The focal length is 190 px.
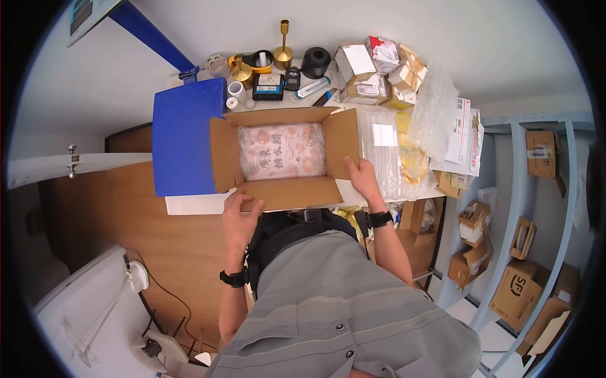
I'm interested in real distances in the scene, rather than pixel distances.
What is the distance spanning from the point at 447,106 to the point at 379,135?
0.33m

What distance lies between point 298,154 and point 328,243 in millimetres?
345

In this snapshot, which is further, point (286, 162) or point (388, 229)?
point (286, 162)

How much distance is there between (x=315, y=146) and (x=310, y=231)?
0.32 m

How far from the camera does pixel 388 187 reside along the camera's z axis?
0.65m

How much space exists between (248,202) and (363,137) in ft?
1.44

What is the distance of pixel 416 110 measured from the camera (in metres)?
0.54

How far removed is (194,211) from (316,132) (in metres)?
0.56

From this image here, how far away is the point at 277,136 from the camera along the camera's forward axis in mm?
648

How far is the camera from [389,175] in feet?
2.10

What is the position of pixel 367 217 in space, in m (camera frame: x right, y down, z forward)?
(0.154, 0.072, 0.461)

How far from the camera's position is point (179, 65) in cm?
47.4

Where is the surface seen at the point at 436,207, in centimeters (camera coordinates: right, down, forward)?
(118.3, 18.0, 145.0)

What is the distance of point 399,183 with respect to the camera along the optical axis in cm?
64.4

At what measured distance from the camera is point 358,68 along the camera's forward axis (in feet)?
1.59

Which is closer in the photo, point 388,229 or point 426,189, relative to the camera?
point 388,229

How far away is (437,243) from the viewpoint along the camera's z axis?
5.230 feet

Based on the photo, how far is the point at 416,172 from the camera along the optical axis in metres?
0.69

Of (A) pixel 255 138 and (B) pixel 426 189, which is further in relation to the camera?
(B) pixel 426 189

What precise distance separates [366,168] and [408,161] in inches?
13.62

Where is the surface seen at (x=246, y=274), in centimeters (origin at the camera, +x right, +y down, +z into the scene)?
(-13.8, 20.5, 41.2)
